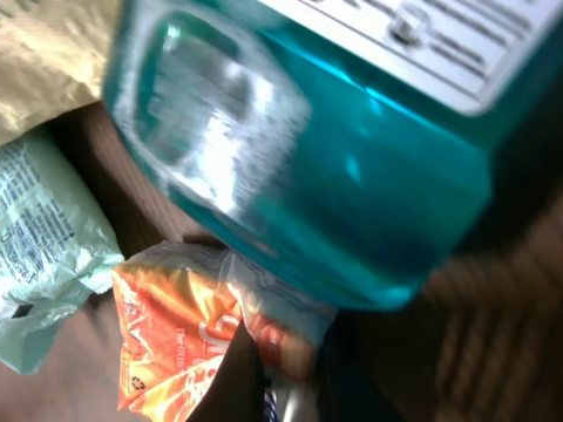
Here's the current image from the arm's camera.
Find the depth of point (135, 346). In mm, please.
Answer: 104
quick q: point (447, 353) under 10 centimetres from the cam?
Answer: yes
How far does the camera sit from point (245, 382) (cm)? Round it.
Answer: 6
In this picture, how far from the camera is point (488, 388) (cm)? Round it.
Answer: 9
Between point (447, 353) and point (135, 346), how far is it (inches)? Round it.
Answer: 3
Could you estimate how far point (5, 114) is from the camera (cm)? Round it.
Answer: 11
